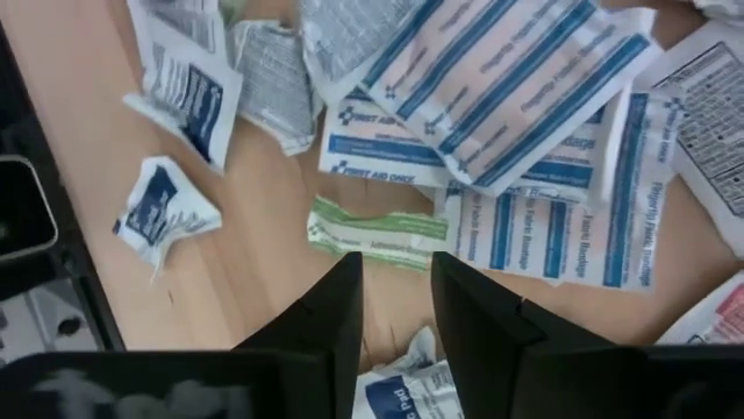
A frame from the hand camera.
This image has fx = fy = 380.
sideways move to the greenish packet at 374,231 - left 9mm
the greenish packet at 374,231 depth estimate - 134mm
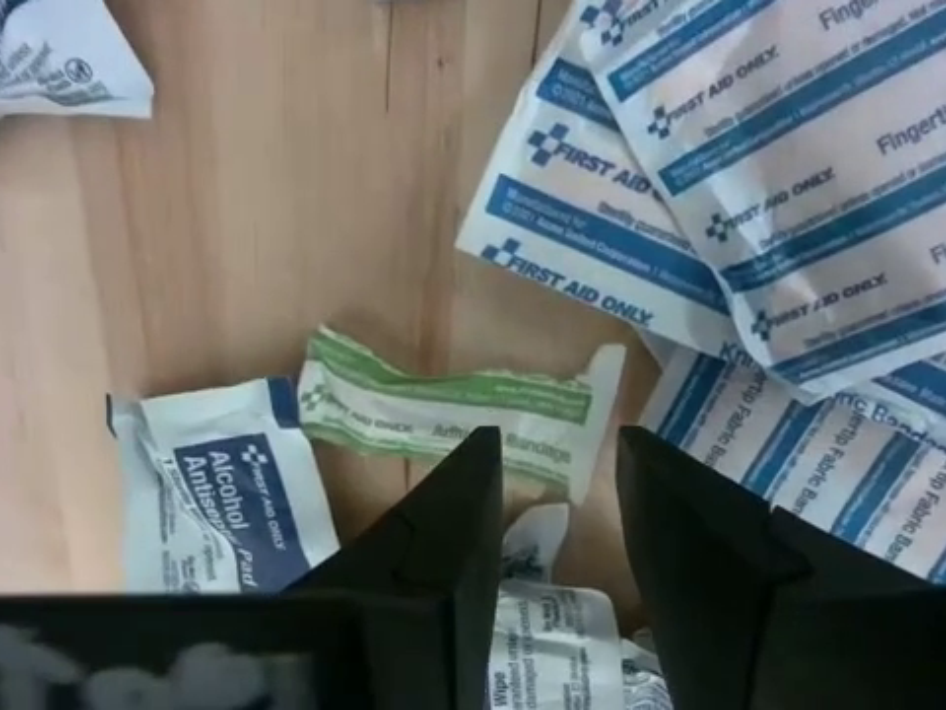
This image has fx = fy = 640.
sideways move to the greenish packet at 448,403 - left 22mm
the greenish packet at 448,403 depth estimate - 115mm
